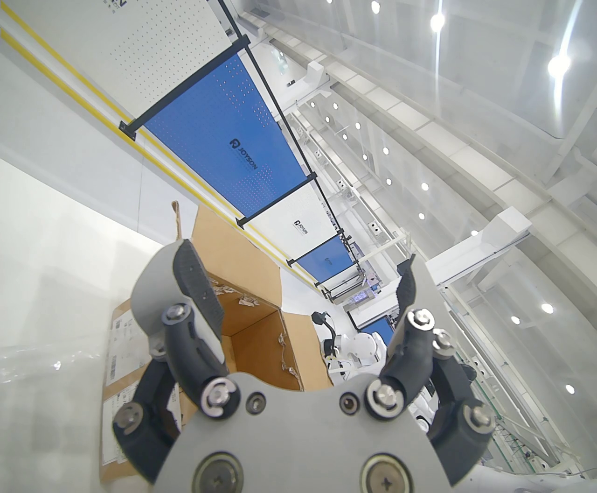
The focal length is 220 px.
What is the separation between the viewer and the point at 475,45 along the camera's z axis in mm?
3570

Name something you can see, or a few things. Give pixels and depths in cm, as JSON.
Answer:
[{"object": "box", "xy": [253, 299], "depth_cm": 48.7}]

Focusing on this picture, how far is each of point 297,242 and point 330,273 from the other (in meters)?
1.341

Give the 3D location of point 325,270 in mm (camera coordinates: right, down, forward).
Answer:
(456, 448, 4322)

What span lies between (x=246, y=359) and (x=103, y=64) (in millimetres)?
2137

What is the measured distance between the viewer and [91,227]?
1.311ft

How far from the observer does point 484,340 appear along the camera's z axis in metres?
5.672

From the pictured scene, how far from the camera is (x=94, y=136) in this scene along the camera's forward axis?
54.95 inches

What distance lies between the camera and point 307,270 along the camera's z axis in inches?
163.21

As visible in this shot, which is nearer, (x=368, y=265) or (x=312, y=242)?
(x=312, y=242)

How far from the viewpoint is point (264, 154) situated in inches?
88.71

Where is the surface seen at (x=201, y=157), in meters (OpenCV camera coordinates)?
(-0.950, -0.846, 2.076)

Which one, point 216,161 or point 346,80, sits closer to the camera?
point 216,161

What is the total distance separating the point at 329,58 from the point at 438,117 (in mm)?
3905

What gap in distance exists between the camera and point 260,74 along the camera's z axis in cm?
175.2

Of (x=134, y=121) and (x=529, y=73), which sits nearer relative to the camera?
(x=134, y=121)

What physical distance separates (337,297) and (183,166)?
430.7cm

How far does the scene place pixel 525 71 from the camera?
3.191m
